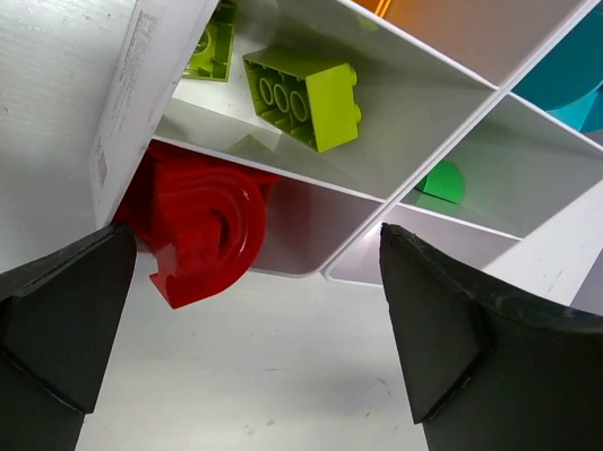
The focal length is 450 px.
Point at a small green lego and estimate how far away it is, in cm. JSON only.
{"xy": [300, 89], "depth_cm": 17.8}
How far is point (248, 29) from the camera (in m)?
0.204
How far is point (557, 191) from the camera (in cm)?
20.9
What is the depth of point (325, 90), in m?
0.167
